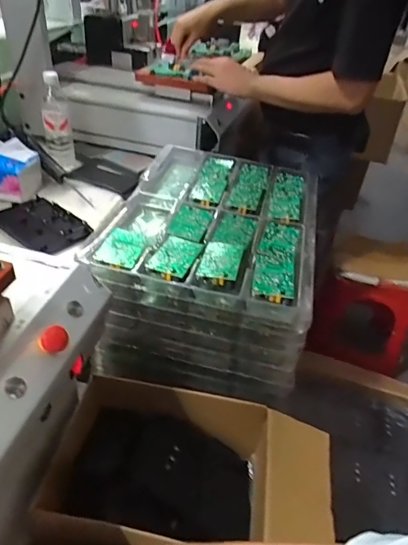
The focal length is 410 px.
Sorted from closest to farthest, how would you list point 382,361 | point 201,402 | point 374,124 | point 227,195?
1. point 201,402
2. point 227,195
3. point 374,124
4. point 382,361

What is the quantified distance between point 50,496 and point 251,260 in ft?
1.528

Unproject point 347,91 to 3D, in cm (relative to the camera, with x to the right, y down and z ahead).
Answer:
(28.2, -35.7, 81.2)

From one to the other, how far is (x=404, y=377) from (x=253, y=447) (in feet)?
3.826

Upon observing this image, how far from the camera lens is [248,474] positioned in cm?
70.2

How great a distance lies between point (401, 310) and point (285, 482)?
2.826 feet

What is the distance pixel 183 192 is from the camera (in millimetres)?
818

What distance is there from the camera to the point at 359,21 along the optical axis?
739mm

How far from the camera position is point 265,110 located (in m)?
1.030

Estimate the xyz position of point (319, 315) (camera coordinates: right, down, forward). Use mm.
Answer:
(428, 160, 1531)

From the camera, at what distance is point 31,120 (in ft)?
3.485

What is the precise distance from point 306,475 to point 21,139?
88.7cm

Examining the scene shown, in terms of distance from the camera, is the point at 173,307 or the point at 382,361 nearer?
the point at 173,307

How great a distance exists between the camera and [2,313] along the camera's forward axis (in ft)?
1.425

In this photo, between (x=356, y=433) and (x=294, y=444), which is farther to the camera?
(x=356, y=433)

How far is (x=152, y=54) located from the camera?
45.76 inches

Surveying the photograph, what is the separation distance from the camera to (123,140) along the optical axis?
39.98 inches

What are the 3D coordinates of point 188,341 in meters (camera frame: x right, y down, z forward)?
(-0.024, 0.110, 0.664)

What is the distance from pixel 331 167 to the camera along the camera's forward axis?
106.4 cm

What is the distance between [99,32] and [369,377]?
3.850 feet

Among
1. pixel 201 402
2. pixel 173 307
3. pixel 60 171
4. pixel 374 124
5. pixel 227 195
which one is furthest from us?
pixel 374 124

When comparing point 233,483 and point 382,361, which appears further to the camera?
point 382,361

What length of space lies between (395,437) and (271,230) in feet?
2.016
